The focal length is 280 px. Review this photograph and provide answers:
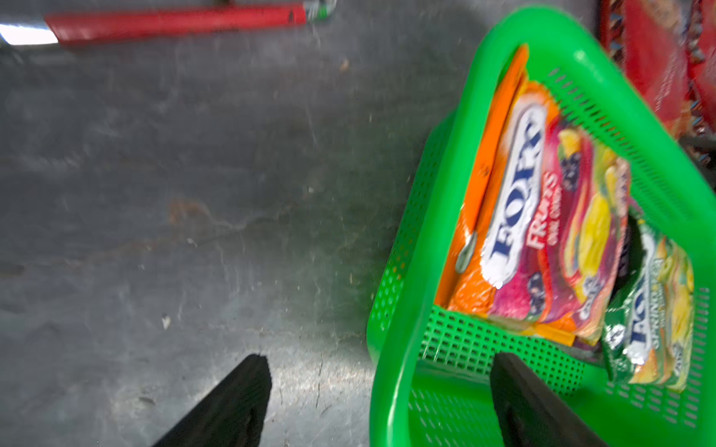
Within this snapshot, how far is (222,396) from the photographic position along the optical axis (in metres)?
0.076

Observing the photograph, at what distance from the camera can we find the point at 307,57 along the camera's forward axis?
0.195m

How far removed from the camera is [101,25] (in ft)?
0.484

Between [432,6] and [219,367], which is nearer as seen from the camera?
[219,367]

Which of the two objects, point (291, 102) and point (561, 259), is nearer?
point (561, 259)

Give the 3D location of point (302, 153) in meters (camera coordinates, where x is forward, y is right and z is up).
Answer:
(0.193, -0.037, 0.045)

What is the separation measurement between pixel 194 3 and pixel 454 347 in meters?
0.289

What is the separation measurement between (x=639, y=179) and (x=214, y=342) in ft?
1.167

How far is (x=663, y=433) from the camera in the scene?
0.258 metres

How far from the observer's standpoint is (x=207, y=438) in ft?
0.221

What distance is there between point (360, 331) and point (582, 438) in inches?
6.35

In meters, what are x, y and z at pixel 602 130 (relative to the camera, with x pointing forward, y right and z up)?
(0.200, 0.187, 0.067)

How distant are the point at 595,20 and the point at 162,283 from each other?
53.1 centimetres

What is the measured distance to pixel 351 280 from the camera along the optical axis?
0.680 ft

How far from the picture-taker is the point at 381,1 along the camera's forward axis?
0.712ft

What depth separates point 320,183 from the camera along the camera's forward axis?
19.8 cm

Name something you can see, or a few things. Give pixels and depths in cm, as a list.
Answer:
- red handle (175, 19): 15.8 cm

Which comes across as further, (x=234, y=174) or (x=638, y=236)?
(x=638, y=236)
